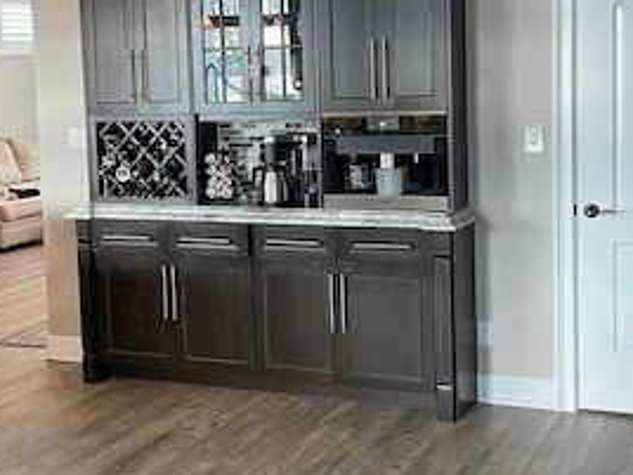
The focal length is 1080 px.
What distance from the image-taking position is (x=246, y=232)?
17.3ft

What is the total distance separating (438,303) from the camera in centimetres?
494

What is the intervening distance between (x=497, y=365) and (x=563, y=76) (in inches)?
54.5

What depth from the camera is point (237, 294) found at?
536 centimetres

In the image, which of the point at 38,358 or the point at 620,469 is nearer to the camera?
the point at 620,469

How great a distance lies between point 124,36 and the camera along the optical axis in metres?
5.45

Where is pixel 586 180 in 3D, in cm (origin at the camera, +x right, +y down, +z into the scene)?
(121, -26, 494)

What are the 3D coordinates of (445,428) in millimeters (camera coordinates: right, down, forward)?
(562, 841, 4854)

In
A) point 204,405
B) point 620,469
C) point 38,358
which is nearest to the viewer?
point 620,469

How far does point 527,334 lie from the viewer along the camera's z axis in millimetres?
5158

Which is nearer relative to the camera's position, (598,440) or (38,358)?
(598,440)

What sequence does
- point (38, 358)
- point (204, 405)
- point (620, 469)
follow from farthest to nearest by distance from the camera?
point (38, 358) → point (204, 405) → point (620, 469)

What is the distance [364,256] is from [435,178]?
0.50m

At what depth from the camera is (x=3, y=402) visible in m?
5.34

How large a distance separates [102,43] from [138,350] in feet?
5.26

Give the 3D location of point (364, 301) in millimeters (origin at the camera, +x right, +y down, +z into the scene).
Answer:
(221, 296, 5096)

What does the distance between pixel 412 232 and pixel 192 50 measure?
1.43m

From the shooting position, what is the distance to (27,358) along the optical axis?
6.22 meters

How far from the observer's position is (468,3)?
501 centimetres

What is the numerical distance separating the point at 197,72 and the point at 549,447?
2.41 m

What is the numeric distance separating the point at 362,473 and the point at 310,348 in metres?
1.03

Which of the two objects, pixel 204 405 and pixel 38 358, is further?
pixel 38 358

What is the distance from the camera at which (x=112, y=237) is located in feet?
18.3
